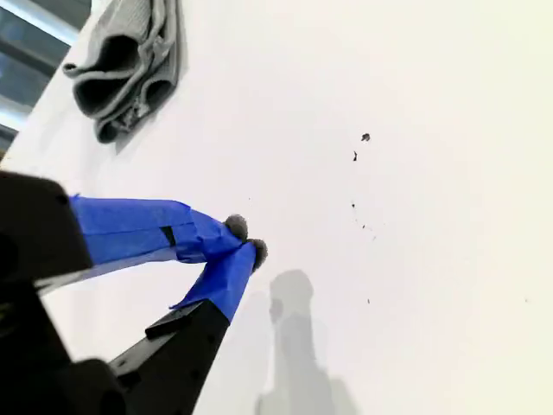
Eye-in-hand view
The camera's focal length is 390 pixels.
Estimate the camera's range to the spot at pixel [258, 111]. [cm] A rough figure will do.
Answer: Its depth is about 21 cm.
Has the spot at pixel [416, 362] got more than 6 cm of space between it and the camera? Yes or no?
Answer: Yes
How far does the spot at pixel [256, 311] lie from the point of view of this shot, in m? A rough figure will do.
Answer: Its depth is about 0.16 m.
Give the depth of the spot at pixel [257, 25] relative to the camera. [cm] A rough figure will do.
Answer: Roughly 24 cm.
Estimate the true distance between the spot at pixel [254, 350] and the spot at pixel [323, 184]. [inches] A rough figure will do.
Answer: 3 in
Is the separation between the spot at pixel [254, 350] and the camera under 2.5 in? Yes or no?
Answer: No
